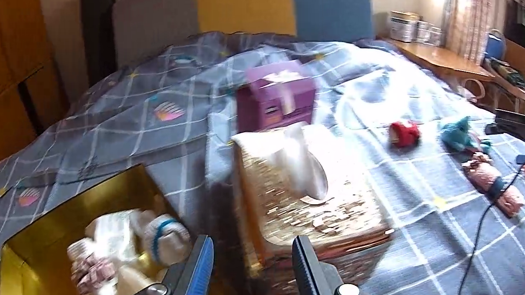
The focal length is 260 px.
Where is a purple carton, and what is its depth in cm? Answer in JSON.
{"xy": [275, 99], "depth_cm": 31.3}
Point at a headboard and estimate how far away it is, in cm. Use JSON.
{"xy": [241, 3], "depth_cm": 85.9}
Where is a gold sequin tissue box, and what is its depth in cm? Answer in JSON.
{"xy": [312, 212], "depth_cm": 19.2}
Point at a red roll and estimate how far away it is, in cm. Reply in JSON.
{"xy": [406, 132], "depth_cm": 41.5}
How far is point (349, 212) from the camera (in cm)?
19.1
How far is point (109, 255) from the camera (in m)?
0.244
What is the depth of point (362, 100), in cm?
56.8
